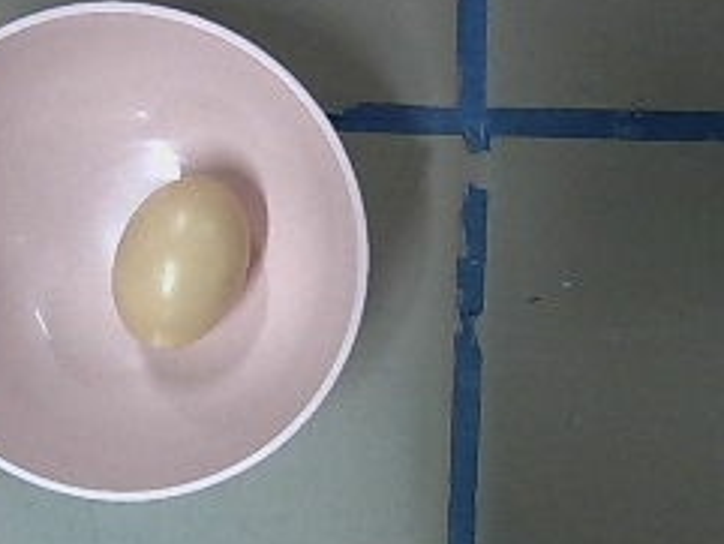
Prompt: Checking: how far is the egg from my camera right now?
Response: Approx. 44 centimeters.

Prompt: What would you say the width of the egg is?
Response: Approx. 4 centimeters.

